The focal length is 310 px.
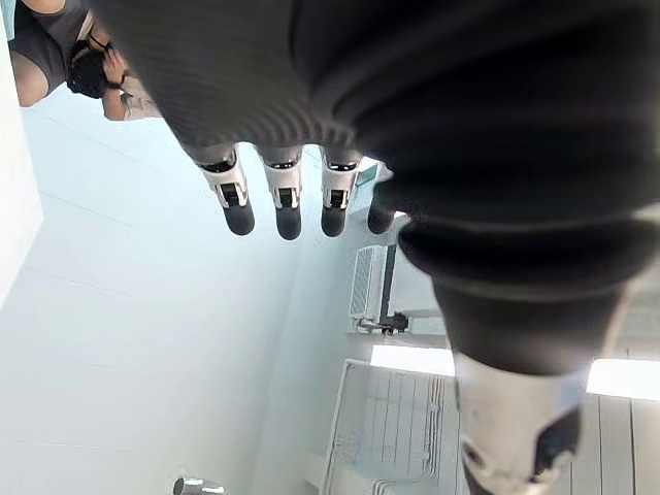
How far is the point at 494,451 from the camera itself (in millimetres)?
88

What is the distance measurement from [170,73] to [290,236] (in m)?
0.142

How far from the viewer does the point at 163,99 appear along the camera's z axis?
0.253 feet

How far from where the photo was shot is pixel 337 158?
140mm

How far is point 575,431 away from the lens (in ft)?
0.263

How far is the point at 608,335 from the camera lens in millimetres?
67

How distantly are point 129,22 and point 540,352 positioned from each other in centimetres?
10.8

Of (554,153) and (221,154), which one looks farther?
(221,154)

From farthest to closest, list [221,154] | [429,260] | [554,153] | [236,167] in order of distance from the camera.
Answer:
1. [236,167]
2. [221,154]
3. [429,260]
4. [554,153]

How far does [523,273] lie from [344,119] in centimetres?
4.9

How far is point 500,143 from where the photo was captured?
0.172ft

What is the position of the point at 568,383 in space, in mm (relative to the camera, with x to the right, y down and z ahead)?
(52, 29, 71)

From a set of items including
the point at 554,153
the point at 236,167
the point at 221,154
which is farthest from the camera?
the point at 236,167

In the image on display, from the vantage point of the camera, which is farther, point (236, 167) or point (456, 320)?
point (236, 167)

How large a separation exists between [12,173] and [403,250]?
1237mm

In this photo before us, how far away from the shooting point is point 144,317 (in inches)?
80.18

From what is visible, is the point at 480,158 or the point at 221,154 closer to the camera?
the point at 480,158

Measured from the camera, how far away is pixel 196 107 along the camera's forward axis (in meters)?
0.078

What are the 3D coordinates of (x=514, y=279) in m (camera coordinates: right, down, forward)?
(0.034, 0.004, 0.061)

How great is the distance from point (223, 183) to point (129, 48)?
0.077 m

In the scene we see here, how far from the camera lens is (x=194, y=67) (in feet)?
0.221

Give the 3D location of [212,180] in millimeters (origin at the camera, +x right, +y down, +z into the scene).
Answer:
(-56, -34, 138)

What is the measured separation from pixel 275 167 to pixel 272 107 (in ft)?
0.261
